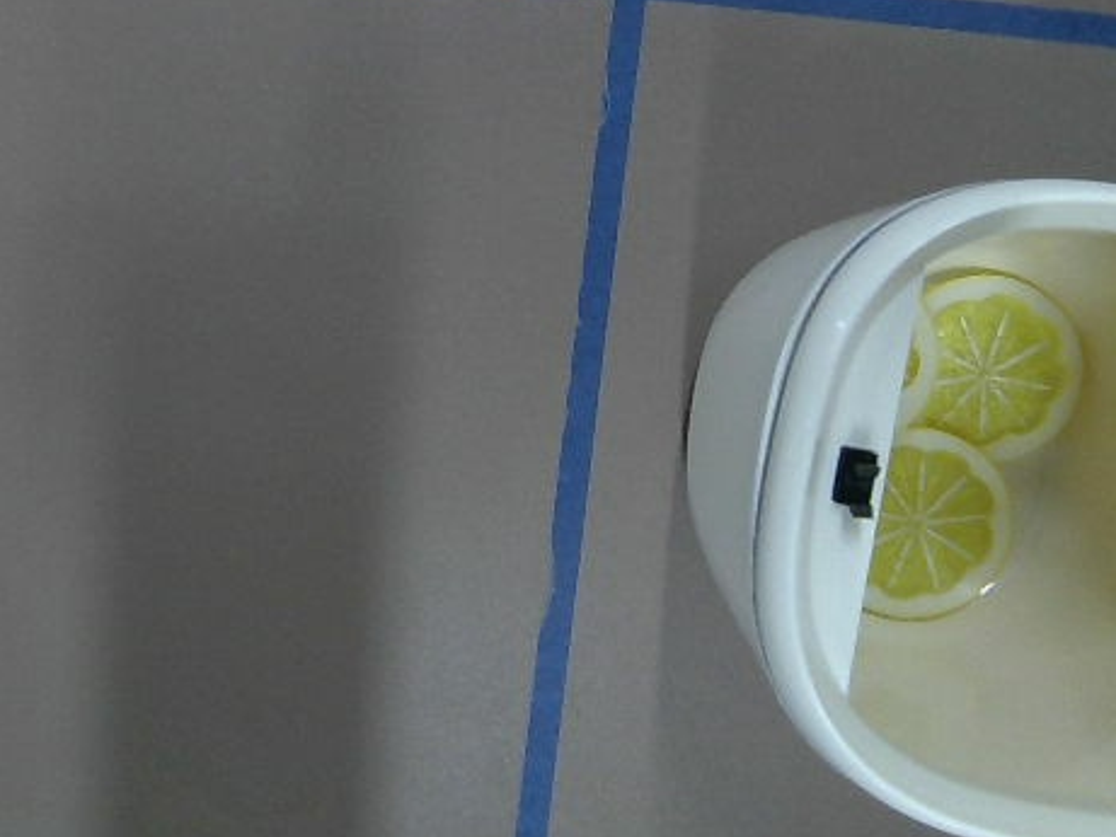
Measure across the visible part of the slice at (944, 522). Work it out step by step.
Physical span ≈ 5.6 cm
Opposite edges: (929, 616), (959, 438)
Apparent span = √((959 - 929)² + (616 - 438)²) = 181 px
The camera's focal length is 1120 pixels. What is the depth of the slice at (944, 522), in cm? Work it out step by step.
Depth = focal length · physical span / apparent span = 1120 · 5.6 / 181 = 34.7 cm
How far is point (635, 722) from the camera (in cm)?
35.5
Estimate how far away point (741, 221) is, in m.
0.354
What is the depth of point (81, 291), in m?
0.361
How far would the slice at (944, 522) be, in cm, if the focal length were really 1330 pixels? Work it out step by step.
Depth = focal length · physical span / apparent span = 1330 · 5.6 / 181 = 41.1 cm
